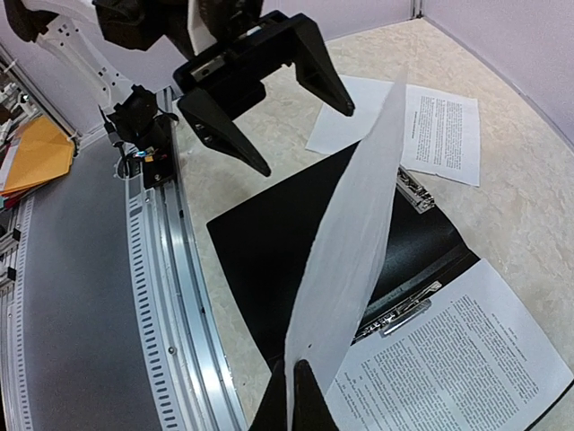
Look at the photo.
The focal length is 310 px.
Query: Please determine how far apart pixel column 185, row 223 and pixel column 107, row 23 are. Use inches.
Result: 13.0 in
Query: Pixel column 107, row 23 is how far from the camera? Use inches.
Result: 9.3 in
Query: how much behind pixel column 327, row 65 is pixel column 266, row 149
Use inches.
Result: 12.7 in
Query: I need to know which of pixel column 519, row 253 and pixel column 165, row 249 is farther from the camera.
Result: pixel column 165, row 249
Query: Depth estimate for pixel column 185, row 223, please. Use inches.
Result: 19.2 in
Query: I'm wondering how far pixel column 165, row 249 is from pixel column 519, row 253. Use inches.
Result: 21.6 in
